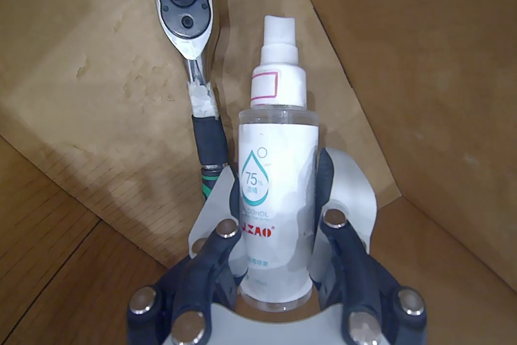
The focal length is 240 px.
**Question:** What is the true length of the spray bottle at (277, 135), not its size in pixels? I need it in centimeters. A rough figure will do. Answer in JSON.
**Answer:** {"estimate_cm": 14}

**Question:** What is the true 3D distance from the ratchet wrench at (184, 10) to the spray bottle at (277, 135)? I need it in centimeters. A rough figure will do. Answer in JSON.
**Answer:** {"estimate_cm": 8}

**Question:** Tell me how wide the spray bottle at (277, 135) is. I need it in centimeters. A rough figure will do. Answer in JSON.
**Answer:** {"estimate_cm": 4}

**Question:** How much distance separates the camera from the spray bottle at (277, 135)? I need it in centimeters. A rough figure will do. Answer in JSON.
**Answer:** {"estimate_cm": 11}

**Question:** please estimate depth for the ratchet wrench at (184, 10)
I need it in centimeters. A rough figure will do. Answer in JSON.
**Answer:** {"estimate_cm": 12}

